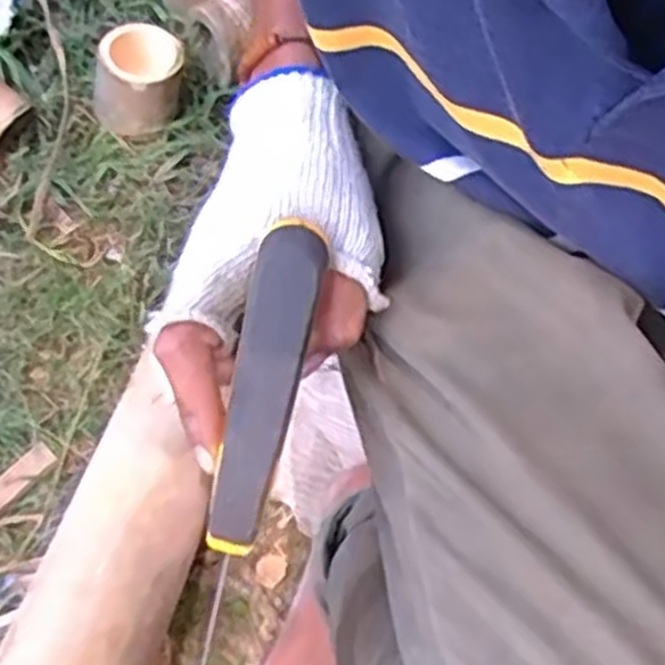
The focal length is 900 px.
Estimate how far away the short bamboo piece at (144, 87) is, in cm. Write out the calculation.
Edges: (138, 22), (138, 138)
Actual size ~ 10.8 cm
Size in pixels = 138 - 22 = 116 px
Distance = focal length * actual size / size in pixels = 900 * 10.8 / 116 = 83.8 cm
